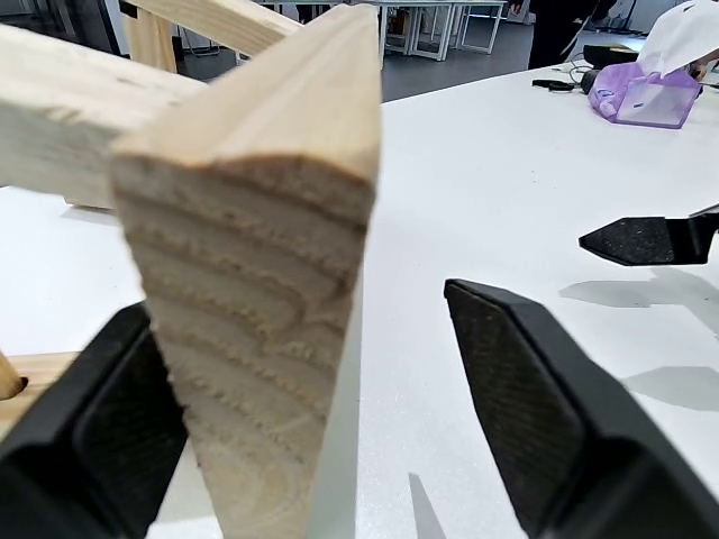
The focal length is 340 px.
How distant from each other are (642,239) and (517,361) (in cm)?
21.0

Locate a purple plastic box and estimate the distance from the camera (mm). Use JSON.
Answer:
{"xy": [642, 96], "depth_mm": 529}

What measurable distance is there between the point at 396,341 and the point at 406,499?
0.083 m

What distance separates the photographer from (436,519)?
132 mm

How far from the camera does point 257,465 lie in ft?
0.249

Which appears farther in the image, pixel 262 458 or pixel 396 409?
pixel 396 409

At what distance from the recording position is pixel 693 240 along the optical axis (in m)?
0.197

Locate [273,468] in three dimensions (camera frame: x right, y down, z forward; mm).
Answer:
(-19, 42, 77)

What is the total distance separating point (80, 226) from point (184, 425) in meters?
0.312

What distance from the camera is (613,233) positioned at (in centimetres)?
21.9

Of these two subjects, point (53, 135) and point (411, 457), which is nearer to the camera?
point (53, 135)

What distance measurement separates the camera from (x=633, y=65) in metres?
0.524

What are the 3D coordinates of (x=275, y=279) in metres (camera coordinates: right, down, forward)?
(-0.013, -0.001, 0.052)

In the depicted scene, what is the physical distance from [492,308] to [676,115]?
0.724 metres

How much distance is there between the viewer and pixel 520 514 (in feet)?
0.212

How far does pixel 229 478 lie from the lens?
0.260 feet

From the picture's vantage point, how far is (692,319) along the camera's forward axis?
0.219 m

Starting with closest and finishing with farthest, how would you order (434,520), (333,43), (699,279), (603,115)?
(333,43), (434,520), (699,279), (603,115)
